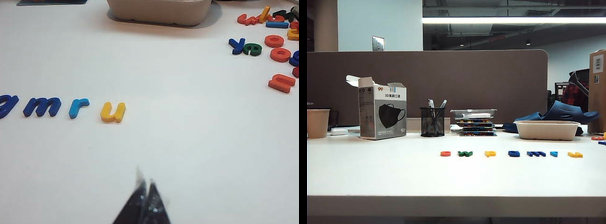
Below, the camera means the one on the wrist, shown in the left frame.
Operator: What is the fingertip distance to the beige oval tray at (157,2)? Use mm.
Robot: 343 mm.
